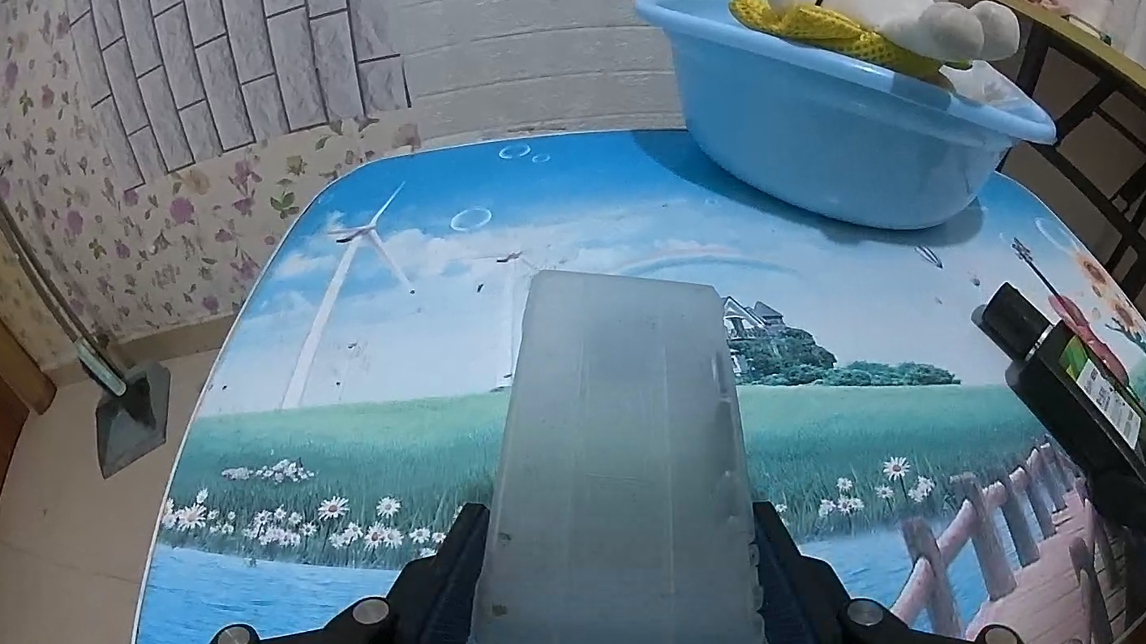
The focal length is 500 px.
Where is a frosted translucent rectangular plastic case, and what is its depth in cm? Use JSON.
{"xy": [621, 531], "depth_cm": 9.9}
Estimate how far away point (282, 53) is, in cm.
49.4
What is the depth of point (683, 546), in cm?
9.9
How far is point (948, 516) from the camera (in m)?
0.13
